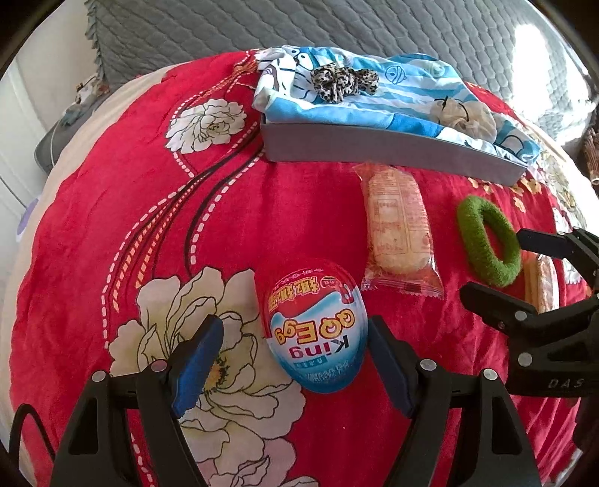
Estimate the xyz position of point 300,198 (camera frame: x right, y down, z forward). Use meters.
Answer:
(0.003, -0.044, 0.171)

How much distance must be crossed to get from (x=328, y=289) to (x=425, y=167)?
17.2 cm

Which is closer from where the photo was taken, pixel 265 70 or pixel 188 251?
pixel 188 251

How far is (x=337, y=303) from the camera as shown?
0.327 feet

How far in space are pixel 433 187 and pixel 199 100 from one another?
280mm

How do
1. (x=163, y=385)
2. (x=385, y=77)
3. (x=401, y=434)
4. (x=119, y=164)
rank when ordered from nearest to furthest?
(x=163, y=385), (x=401, y=434), (x=119, y=164), (x=385, y=77)

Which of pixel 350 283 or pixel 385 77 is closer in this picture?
pixel 350 283

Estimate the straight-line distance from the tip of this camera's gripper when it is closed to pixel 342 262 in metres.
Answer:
0.05

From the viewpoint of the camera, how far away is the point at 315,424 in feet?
0.34

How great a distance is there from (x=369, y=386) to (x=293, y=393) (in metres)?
0.04

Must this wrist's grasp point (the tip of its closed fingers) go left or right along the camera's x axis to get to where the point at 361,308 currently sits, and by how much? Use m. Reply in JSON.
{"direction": "right", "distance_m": 0.032}

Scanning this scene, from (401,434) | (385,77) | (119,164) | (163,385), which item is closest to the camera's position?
(163,385)

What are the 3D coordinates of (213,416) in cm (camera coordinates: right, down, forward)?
(-4.9, 9.5, 10.7)

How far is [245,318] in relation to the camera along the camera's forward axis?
132 mm

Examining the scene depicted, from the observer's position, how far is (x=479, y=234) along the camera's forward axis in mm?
129

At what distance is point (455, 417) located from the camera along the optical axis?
9.4 cm

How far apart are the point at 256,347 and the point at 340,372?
0.05m

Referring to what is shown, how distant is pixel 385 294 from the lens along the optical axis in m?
0.14

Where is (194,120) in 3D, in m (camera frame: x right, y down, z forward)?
(-0.110, -0.148, 0.203)

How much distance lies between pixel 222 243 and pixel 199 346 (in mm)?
78

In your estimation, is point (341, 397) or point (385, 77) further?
point (385, 77)

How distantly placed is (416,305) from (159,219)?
0.19 meters

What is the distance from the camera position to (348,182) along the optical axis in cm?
17.8

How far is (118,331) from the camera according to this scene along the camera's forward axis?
11.4cm

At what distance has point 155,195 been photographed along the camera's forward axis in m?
0.16

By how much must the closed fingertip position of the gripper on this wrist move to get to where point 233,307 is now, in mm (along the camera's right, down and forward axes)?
(-37, -4, 3)

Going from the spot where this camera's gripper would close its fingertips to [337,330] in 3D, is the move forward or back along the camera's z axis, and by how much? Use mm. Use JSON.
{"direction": "back", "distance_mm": 35}
